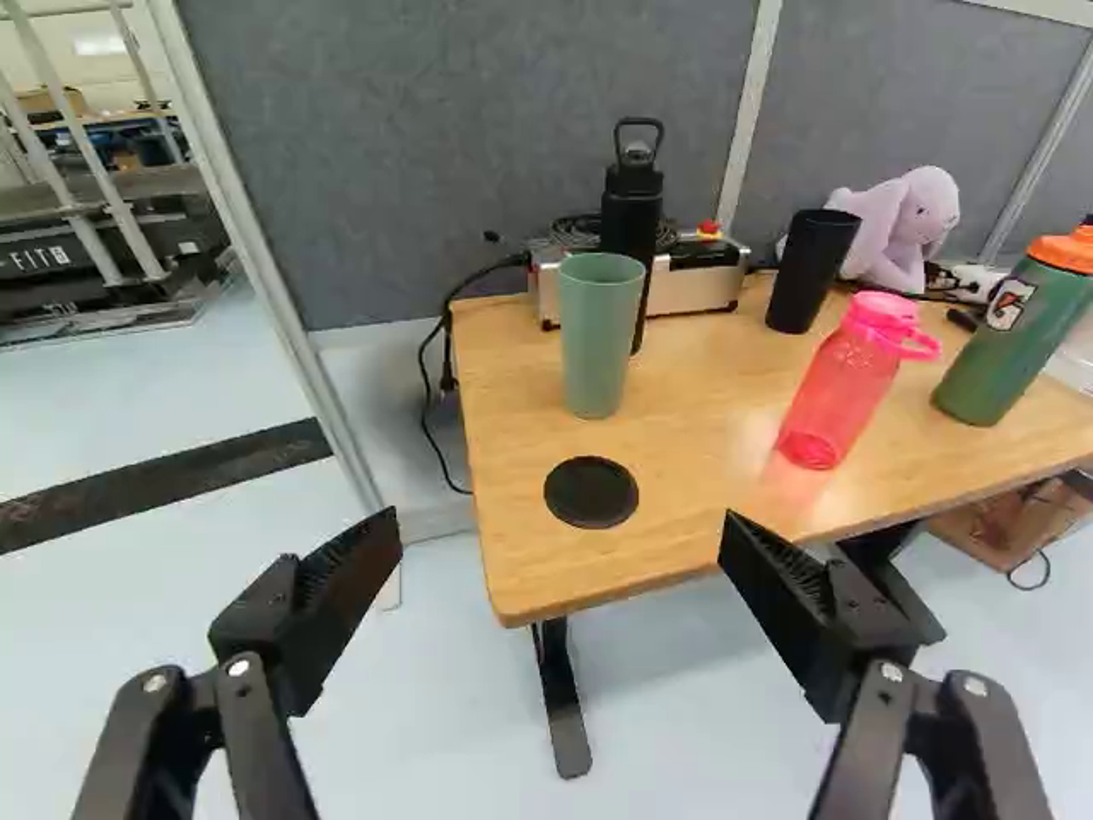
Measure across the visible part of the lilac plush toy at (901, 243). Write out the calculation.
Physical size: about 20.2 cm
Opposite edges: (888, 182), (912, 292)
Apparent size = sqrt((912 - 888)^2 + (292 - 182)^2) = 113 px
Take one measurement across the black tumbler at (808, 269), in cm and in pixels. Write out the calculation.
Physical size: about 7.6 cm
Opposite edges: (782, 261), (834, 278)
Apparent size = sqrt((834 - 782)^2 + (278 - 261)^2) = 55 px
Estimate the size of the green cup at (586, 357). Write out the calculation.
Physical size: about 18.2 cm
Opposite edges: (577, 414), (605, 253)
Apparent size = sqrt((605 - 577)^2 + (414 - 253)^2) = 163 px
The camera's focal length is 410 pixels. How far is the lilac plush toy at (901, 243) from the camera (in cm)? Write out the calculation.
Depth = focal length * physical size / apparent size = 410 * 20.2 / 113 = 73.3 cm
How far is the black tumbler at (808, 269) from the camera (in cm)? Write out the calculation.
Depth = focal length * physical size / apparent size = 410 * 7.6 / 55 = 56.7 cm
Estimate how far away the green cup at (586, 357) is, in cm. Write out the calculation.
Depth = focal length * physical size / apparent size = 410 * 18.2 / 163 = 45.8 cm
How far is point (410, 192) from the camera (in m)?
0.672
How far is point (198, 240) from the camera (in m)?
2.077
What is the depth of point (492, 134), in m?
0.652
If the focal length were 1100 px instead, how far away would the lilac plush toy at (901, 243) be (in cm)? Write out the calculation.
Depth = focal length * physical size / apparent size = 1100 * 20.2 / 113 = 196.6 cm
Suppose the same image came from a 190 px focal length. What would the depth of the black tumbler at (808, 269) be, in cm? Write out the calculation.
Depth = focal length * physical size / apparent size = 190 * 7.6 / 55 = 26.3 cm
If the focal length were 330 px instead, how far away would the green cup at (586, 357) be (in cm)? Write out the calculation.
Depth = focal length * physical size / apparent size = 330 * 18.2 / 163 = 36.8 cm
